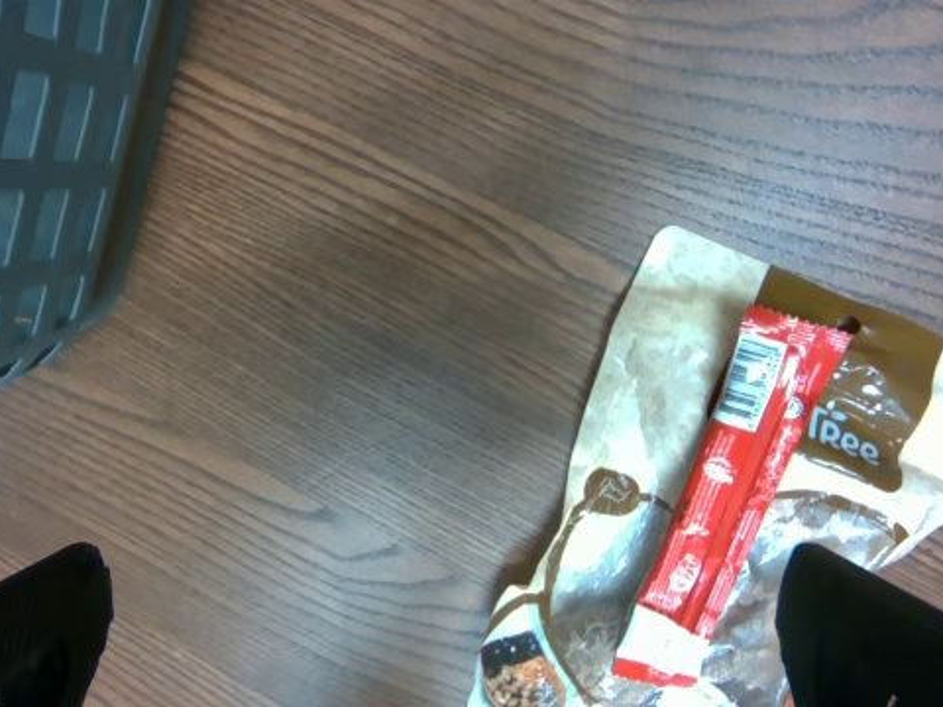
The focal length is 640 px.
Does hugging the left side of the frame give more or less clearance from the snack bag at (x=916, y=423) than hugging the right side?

more

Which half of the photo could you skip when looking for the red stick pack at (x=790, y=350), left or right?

left

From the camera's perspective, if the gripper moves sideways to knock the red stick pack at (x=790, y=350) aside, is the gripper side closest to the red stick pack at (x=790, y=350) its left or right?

right

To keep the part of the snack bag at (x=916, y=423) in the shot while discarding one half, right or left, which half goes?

left

